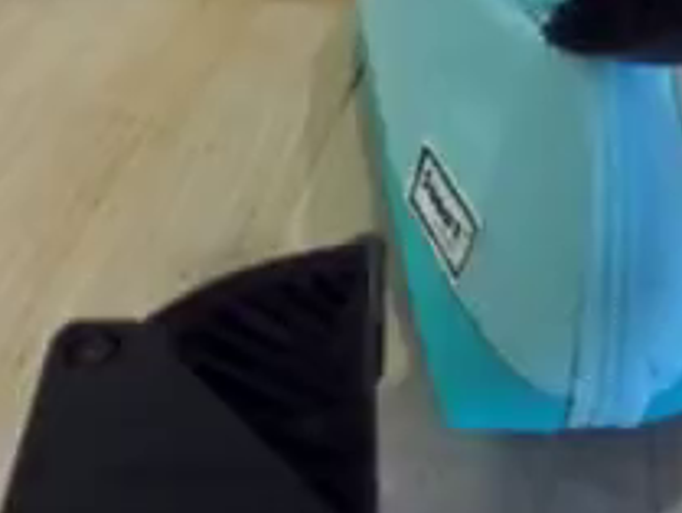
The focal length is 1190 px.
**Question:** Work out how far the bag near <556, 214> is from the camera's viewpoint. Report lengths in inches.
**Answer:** about 9.8 inches

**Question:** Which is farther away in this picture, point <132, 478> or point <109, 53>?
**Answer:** point <109, 53>

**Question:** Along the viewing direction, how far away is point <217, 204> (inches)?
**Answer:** about 14.3 inches

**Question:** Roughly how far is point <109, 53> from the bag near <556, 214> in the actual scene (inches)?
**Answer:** about 8.4 inches

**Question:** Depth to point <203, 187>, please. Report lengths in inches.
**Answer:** about 14.4 inches

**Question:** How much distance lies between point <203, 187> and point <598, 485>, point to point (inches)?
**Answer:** about 5.9 inches

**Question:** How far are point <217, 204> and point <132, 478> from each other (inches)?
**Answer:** about 8.8 inches

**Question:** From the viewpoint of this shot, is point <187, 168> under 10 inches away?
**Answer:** no

